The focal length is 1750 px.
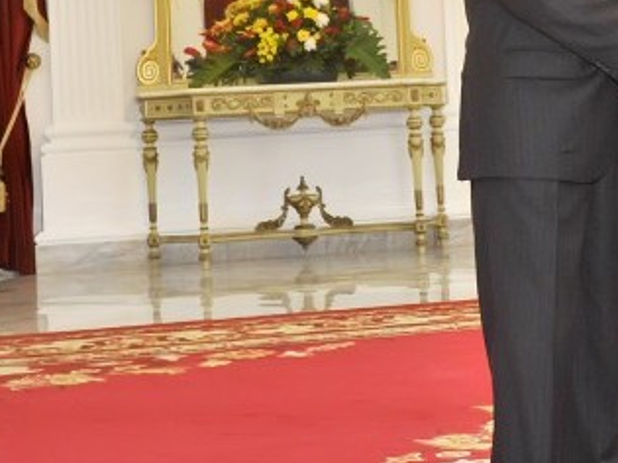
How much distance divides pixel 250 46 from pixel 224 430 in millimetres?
5518

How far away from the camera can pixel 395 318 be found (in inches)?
261

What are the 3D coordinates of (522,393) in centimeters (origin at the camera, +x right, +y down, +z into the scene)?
(33, 25, 270)

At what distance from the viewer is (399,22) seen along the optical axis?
10140 mm

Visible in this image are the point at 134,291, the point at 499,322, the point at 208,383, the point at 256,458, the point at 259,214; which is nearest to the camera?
the point at 499,322

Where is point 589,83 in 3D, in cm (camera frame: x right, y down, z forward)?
(44, -23, 272)

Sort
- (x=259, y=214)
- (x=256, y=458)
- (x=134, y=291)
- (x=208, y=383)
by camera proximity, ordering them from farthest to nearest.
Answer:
1. (x=259, y=214)
2. (x=134, y=291)
3. (x=208, y=383)
4. (x=256, y=458)

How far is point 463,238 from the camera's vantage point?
33.6 feet

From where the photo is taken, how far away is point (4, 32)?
9.95 meters

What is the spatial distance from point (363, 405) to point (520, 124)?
220 centimetres

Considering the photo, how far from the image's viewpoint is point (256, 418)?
469 centimetres

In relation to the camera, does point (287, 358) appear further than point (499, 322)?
Yes

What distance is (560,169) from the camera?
2.70m

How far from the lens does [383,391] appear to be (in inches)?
197

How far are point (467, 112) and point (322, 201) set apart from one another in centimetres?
719

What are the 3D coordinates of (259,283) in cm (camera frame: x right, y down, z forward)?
(-23, 25, 853)

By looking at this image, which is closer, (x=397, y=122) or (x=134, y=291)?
(x=134, y=291)

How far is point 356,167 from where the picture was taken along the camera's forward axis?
10.3m

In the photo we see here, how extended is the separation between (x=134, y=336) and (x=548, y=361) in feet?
13.2

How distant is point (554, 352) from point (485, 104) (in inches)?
15.8

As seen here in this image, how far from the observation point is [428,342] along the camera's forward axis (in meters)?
5.94

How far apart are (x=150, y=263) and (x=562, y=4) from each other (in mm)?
7385

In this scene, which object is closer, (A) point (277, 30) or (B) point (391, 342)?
(B) point (391, 342)
